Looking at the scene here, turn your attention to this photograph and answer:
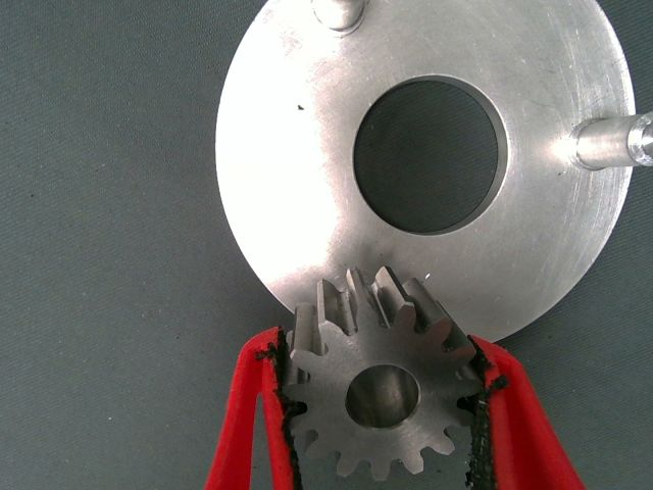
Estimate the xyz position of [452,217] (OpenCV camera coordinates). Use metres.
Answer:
(0.041, -0.011, 0.135)

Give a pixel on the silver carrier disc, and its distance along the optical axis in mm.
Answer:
(306,153), 123 mm

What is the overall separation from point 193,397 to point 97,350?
37mm

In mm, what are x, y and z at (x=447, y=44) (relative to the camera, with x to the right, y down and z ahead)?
(34, -61, 118)

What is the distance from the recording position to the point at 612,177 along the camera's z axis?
127mm

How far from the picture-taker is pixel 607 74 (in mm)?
121

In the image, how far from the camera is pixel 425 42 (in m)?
0.117

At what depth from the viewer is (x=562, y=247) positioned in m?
0.131

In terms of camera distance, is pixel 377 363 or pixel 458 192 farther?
pixel 458 192

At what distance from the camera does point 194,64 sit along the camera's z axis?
0.122 m

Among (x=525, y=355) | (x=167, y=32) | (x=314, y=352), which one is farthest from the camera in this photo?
(x=525, y=355)

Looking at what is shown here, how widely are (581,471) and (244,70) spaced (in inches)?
7.68

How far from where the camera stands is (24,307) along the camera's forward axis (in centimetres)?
13.4

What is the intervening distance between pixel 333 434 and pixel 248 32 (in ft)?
0.360

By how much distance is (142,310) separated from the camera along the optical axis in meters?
0.136

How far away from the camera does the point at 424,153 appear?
13.1 cm

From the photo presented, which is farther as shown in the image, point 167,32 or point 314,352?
point 167,32

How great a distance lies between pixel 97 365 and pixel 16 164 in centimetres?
7.2
